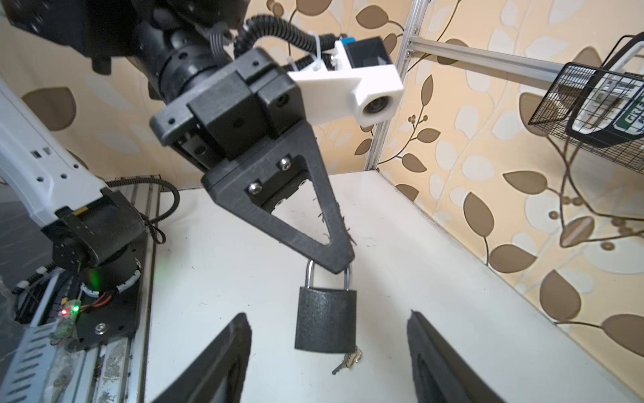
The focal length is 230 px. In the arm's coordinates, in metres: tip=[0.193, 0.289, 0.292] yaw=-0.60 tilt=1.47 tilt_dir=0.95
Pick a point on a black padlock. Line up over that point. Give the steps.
Black padlock: at (325, 321)
Going straight down, the gripper lands at: (316, 358)
Offset right in the picture: about 0.002 m
Offset up in the picture: about 0.013 m
Picture right, in the arm's axes = (cos(yaw), sin(yaw)) = (cos(-0.60), sin(-0.60)) = (0.825, -0.565)
Picture up, in the arm's axes = (-sin(yaw), cos(yaw)) = (0.565, 0.825)
Move = offset right * picture right + offset up * picture up = 0.002 * (0.825, -0.565) + 0.013 * (0.565, 0.825) = (0.009, 0.010) m
New position = tip + move = (0.193, 0.289) + (0.009, 0.010) = (0.202, 0.299) m
Distance to move = sqrt(0.009^2 + 0.010^2) = 0.013 m
Lined up already (within 0.02 m)? 0.013 < 0.02, so yes
